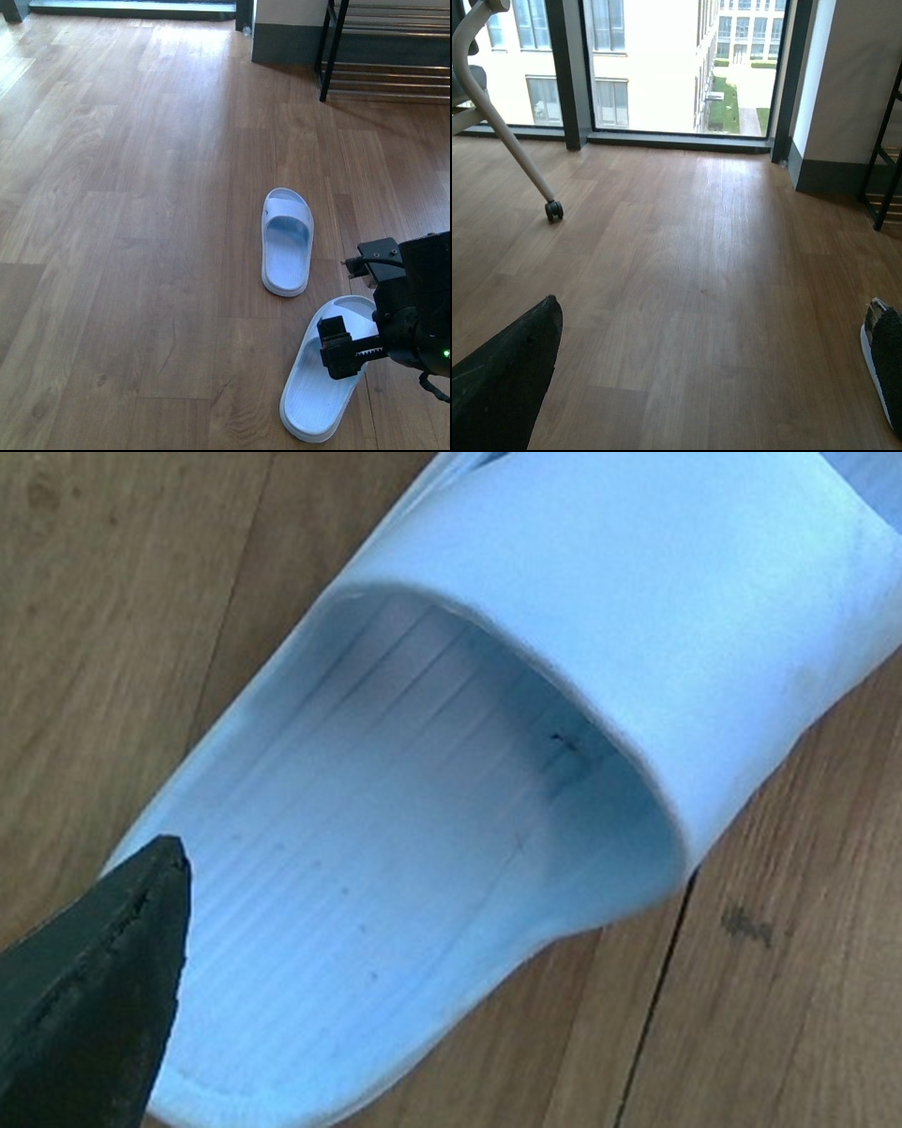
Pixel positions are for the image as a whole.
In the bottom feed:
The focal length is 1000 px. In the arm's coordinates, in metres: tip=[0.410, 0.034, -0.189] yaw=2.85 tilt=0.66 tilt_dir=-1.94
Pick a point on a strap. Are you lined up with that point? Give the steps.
Strap: pixel (649, 536)
Going straight down, the gripper lands at: (519, 821)
Offset right in the picture ~ 0.020 m
Offset up in the picture ~ 0.054 m
Picture right, in the arm's axes = (cos(yaw), sin(yaw)) = (cos(2.85), sin(2.85)) = (-0.958, 0.287)
Picture up, in the arm's axes = (-sin(yaw), cos(yaw)) = (-0.287, -0.958)
Move = offset right * picture right + offset up * picture up = 0.020 * (-0.958, 0.287) + 0.054 * (-0.287, -0.958) = (-0.035, -0.046) m
New position = tip + move = (0.410, 0.034) + (-0.035, -0.046) = (0.375, -0.012) m
Distance to move = sqrt((-0.035)**2 + (-0.046)**2) = 0.058 m
Lined up (within 0.02 m)? 0.058 >= 0.02, so no
